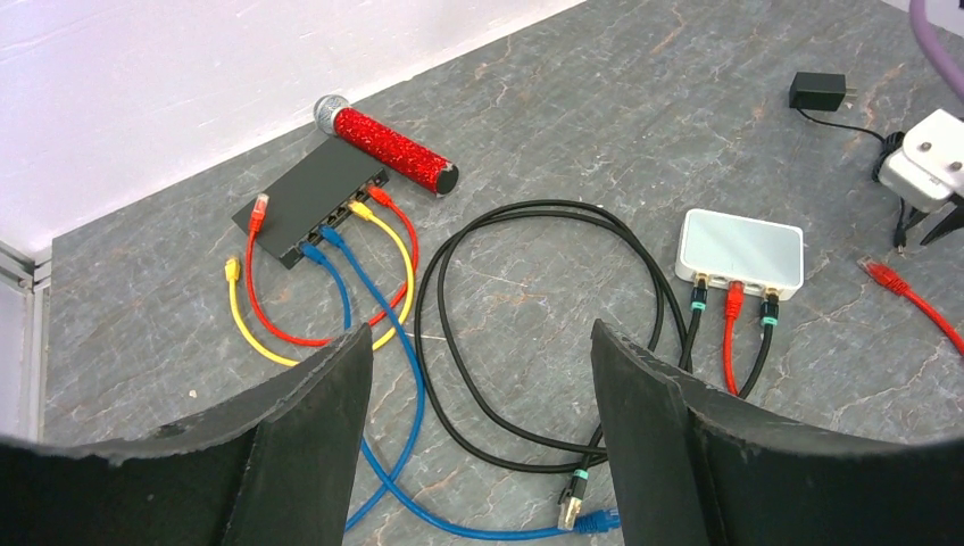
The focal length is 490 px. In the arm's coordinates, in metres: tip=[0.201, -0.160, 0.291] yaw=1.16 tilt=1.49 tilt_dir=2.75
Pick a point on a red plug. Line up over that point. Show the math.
Red plug: at (881, 273)
Where the gripper would land: (543, 504)
Gap right in the picture: about 0.310 m
Gap up in the picture: about 0.174 m
Picture right, in the arm's axes = (cos(yaw), sin(yaw)) = (cos(1.16), sin(1.16)) = (0.399, 0.917)
Picture up, in the arm's axes = (-sin(yaw), cos(yaw)) = (-0.917, 0.399)
Move = gap right * picture right + gap up * picture up = 0.310 * (0.399, 0.917) + 0.174 * (-0.917, 0.399) = (-0.036, 0.354) m
Target = tip + move = (0.201, -0.160) + (-0.036, 0.354) = (0.165, 0.194) m
Distance to move = sqrt((-0.036)^2 + 0.354^2) = 0.356 m
Lined up before moving (within 0.02 m)? 0.356 >= 0.02, so no
